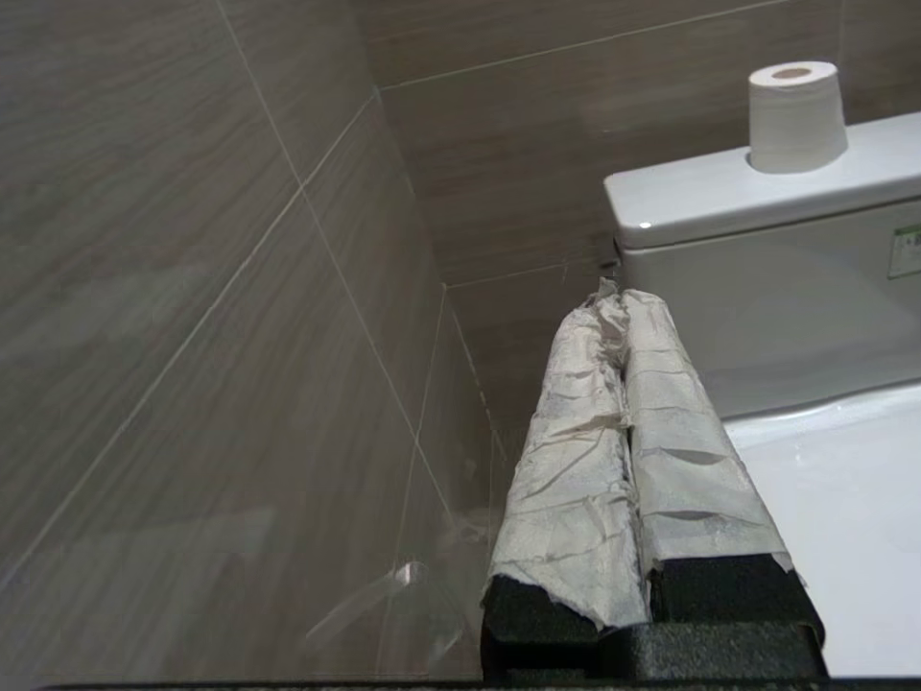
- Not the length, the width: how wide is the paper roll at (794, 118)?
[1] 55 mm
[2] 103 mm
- [2]
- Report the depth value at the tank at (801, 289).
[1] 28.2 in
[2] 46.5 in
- [1]
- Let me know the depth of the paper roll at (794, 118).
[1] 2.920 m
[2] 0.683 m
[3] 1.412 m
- [2]
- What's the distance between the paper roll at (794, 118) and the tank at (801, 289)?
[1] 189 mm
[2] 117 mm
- [1]
